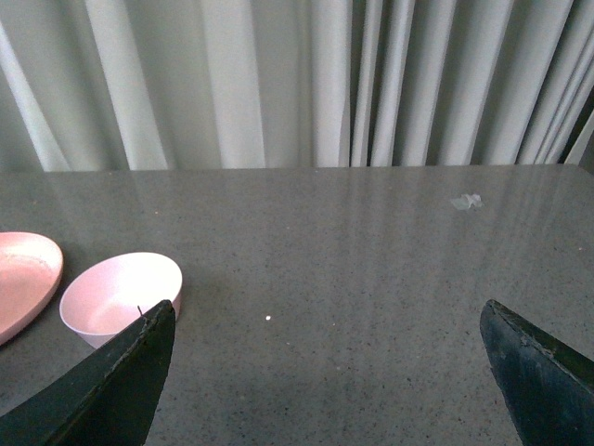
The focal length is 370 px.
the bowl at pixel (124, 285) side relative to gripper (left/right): Left.
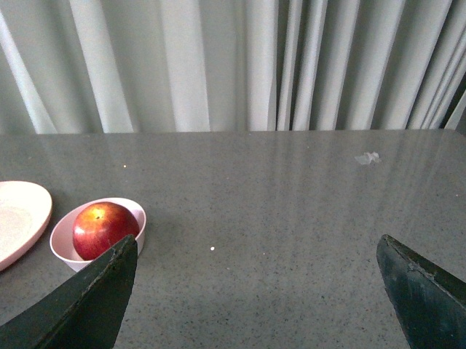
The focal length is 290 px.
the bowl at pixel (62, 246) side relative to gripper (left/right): Left.
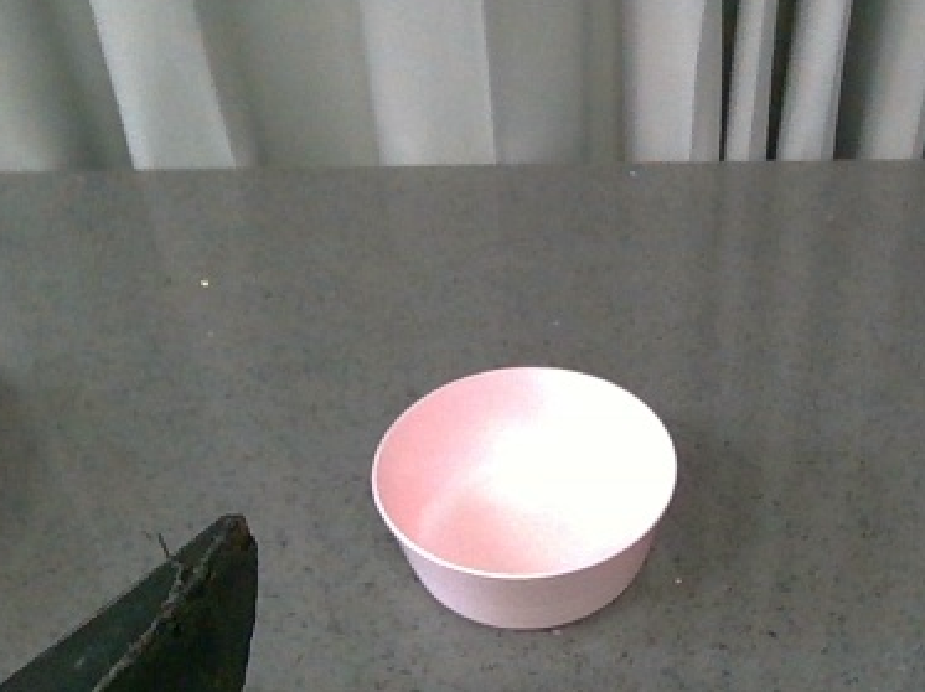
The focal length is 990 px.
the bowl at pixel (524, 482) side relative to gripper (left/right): Left.
